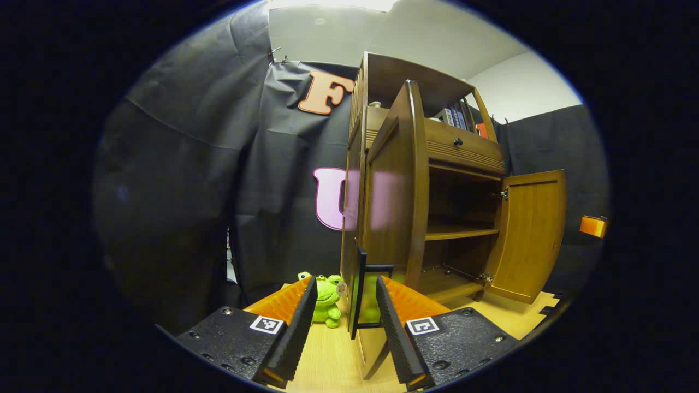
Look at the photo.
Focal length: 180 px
(1) Tell me the distance from the camera to the spot at pixel (320,185).
Solution: 65.8 cm
(2) What's the camera's distance to the spot at pixel (271,236)?
Solution: 59.4 cm
(3) At what distance from the camera does the spot at pixel (451,154) appear?
Solution: 35.1 cm
(4) The spot at pixel (375,89) nearer to the lens than the spot at pixel (240,268)? True or false?
Solution: false
